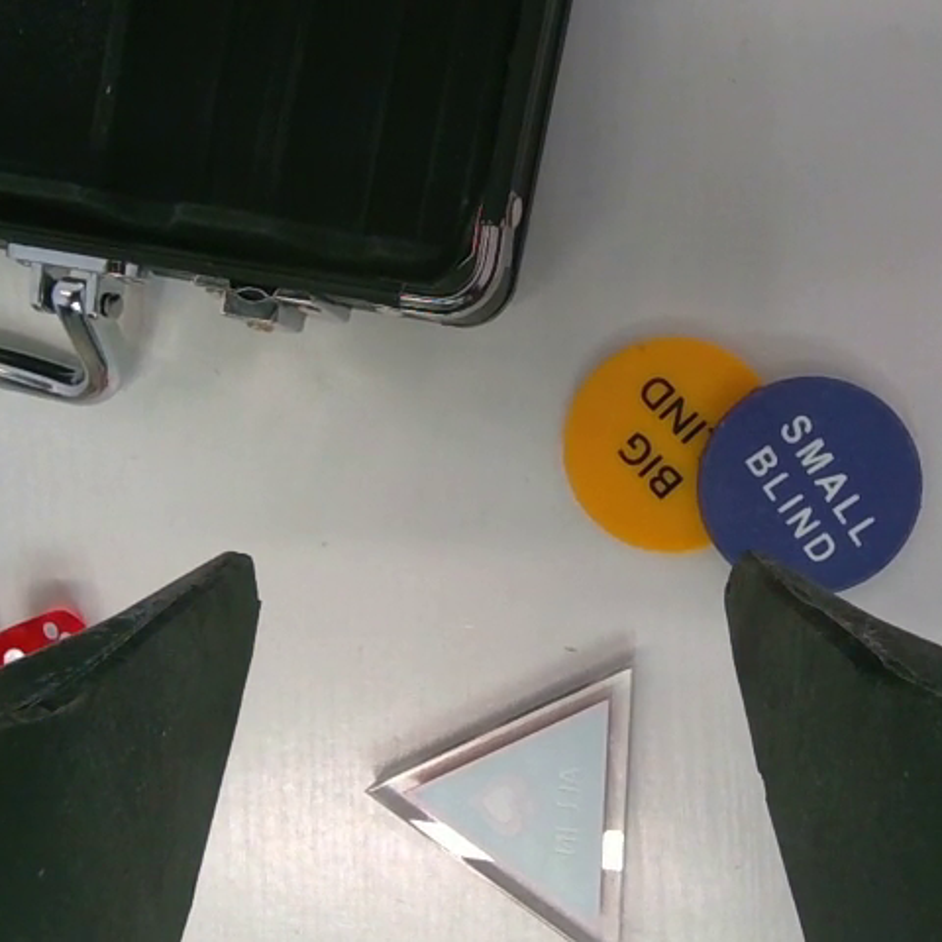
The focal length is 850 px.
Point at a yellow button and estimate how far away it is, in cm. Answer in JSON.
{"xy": [652, 403], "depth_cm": 19.1}
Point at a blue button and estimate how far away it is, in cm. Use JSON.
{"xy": [809, 481], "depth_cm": 18.1}
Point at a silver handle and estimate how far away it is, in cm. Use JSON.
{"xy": [81, 295], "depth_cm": 18.8}
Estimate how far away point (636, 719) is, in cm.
19.6
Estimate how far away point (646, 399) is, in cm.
19.2
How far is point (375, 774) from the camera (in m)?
0.210
